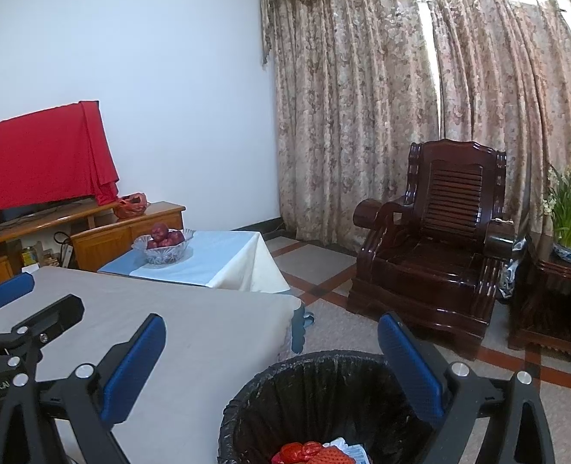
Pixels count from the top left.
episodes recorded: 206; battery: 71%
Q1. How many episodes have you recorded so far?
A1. I have recorded 206 episodes so far.

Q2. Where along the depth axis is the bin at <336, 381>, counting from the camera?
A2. 0.42 m

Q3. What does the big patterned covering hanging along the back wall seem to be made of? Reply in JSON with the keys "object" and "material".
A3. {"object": "curtains", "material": "fabric"}

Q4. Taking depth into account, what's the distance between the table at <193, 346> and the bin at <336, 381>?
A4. 0.31 m

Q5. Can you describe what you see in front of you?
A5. I see a living room with a pale surface on the left, a black-lined bin between my blue gripper fingers, a bowl of fruit on a covered table, and a dark armchair in front of patterned curtains.

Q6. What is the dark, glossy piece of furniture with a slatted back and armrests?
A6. A wooden armchair

